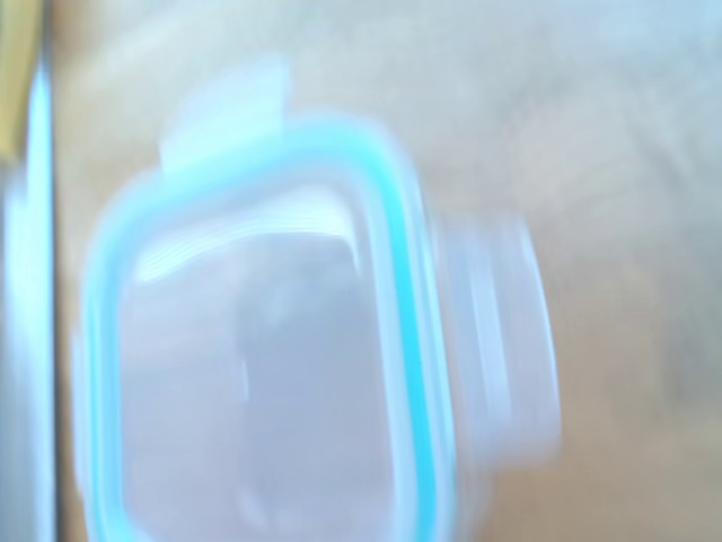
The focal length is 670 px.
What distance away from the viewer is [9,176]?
36.5 centimetres

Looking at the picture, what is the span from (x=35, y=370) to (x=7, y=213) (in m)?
0.09

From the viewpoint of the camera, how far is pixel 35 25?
371 mm

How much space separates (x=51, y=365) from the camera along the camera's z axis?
34.1cm

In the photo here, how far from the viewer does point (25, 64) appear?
36.6 centimetres

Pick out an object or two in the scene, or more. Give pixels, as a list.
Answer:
- lid (254, 338)

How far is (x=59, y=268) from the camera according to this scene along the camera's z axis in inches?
13.78

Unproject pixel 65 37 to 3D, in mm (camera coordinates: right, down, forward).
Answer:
(-164, -128, 367)

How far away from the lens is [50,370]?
34.0 cm

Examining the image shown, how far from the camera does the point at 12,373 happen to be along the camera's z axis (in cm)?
34.7

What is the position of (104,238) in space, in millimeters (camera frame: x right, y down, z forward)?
(-130, -18, 334)

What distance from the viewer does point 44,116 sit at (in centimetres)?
36.8
